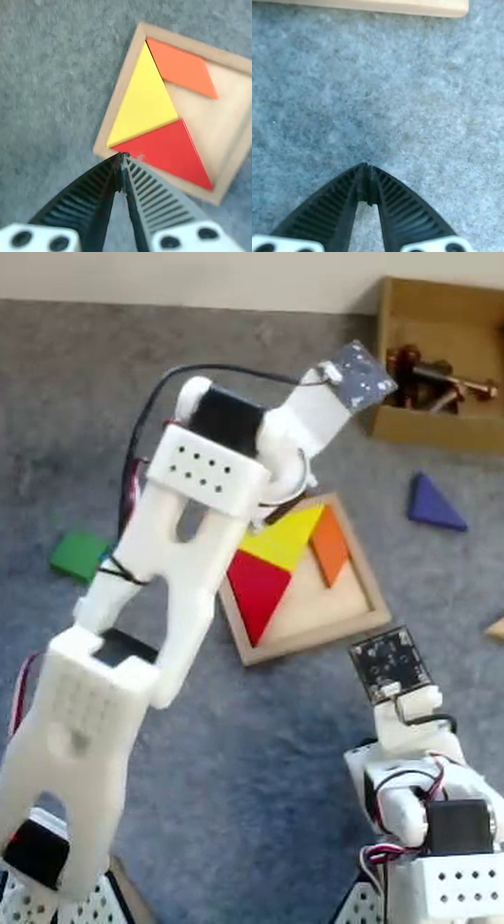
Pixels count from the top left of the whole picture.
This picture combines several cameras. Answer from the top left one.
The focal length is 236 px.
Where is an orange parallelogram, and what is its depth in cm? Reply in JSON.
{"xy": [181, 69], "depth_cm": 19.5}
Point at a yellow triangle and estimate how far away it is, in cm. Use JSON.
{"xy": [141, 108], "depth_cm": 20.4}
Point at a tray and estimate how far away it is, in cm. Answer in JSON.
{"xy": [248, 136], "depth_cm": 19.9}
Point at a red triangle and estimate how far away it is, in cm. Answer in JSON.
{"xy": [168, 150], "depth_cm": 20.6}
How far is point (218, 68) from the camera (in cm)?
19.2
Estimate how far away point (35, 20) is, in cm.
21.9
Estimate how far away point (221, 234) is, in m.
0.074
